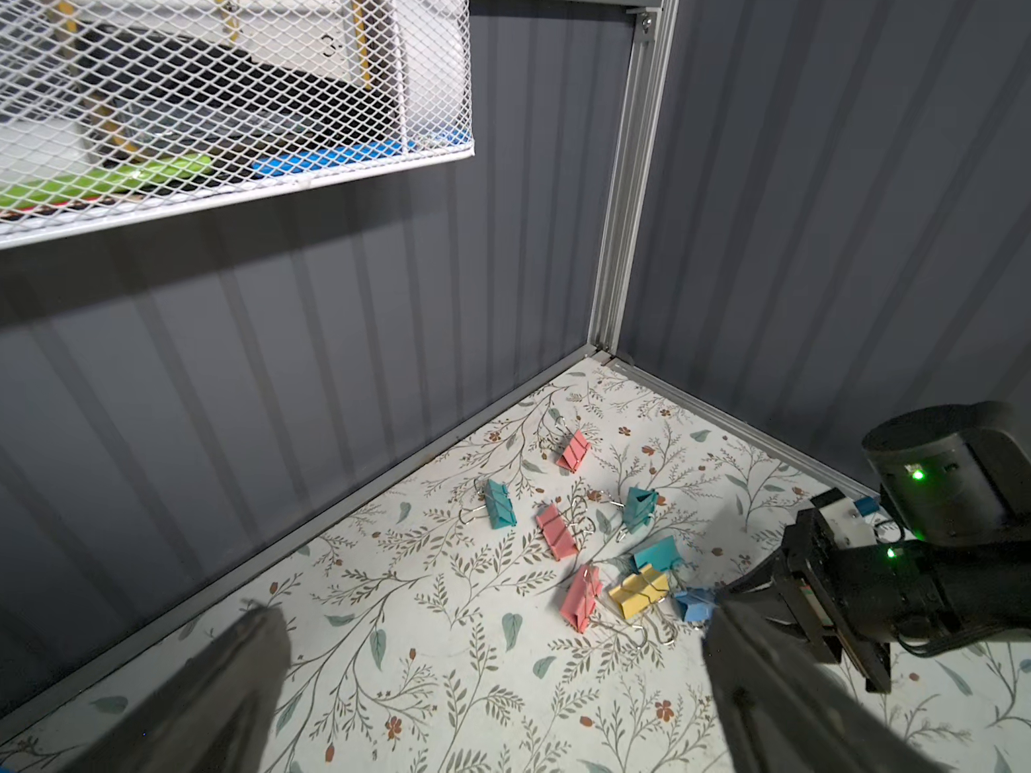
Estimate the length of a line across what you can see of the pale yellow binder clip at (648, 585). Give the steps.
Physical size ~ 5.3 cm
Edge pixels: (618, 604), (666, 574)
Apparent size = sqrt((666 - 618)**2 + (604 - 574)**2) = 57 px
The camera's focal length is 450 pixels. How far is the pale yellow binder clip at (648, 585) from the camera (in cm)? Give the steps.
Depth = focal length * physical size / apparent size = 450 * 5.3 / 57 = 41.8 cm
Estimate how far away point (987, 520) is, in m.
0.225
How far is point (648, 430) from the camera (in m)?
0.591
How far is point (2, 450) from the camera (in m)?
0.297
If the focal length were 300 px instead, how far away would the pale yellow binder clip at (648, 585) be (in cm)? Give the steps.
Depth = focal length * physical size / apparent size = 300 * 5.3 / 57 = 27.9 cm
